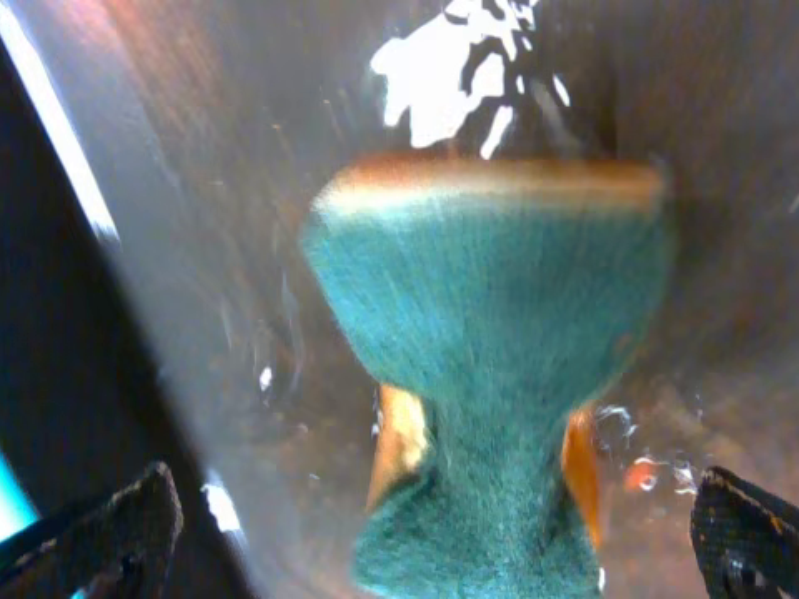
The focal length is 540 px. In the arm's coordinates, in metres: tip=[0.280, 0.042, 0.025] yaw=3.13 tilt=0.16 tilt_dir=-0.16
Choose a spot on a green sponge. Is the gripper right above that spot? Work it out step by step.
Green sponge: pixel (490, 263)
Where the gripper would land: (437, 463)
Gap right in the picture ≈ 0.008 m
Gap up in the picture ≈ 0.042 m
Picture right, in the arm's axes = (cos(yaw), sin(yaw)) = (cos(3.13), sin(3.13)) = (-1.000, 0.012)
Picture up, in the arm's axes = (-sin(yaw), cos(yaw)) = (-0.012, -1.000)
Move = gap right × picture right + gap up × picture up = 0.008 × (-1.000, 0.012) + 0.042 × (-0.012, -1.000) = (-0.009, -0.042) m
New position = tip + move = (0.280, 0.042) + (-0.009, -0.042) = (0.271, 0.000) m
Distance to move = √((-0.009)² + (-0.042)²) = 0.043 m
Lined up (within 0.02 m)? 0.043 ≥ 0.02, so no
